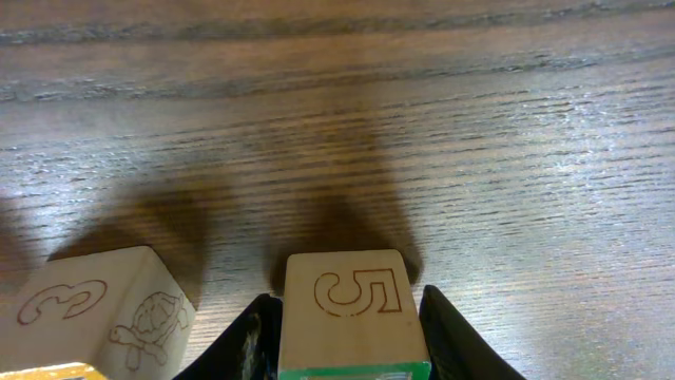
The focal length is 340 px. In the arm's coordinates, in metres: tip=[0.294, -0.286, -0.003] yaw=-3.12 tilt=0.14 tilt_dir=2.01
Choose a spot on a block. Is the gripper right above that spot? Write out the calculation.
Block: at (352, 336)
Spot straight below the gripper: (334, 294)
Offset right in the image ≈ 0.002 m
Offset up in the image ≈ 0.015 m (measured parallel to the ground, though from here the point appears below the landing spot)
Image right, in the arm's axes = (cos(yaw), sin(yaw)) = (cos(-3.12), sin(-3.12)) = (-1.000, -0.022)
Image up, in the arm's axes = (-sin(yaw), cos(yaw)) = (0.022, -1.000)
Move = offset right × image right + offset up × image up = 0.002 × (-1.000, -0.022) + 0.015 × (0.022, -1.000) = (-0.002, -0.015) m
New position = tip + move = (0.294, -0.286) + (-0.002, -0.015) = (0.292, -0.301) m
Distance to move = √((-0.002)² + (-0.015)²) = 0.015 m
Lined up (within 0.02 m)? 0.015 < 0.02, so yes
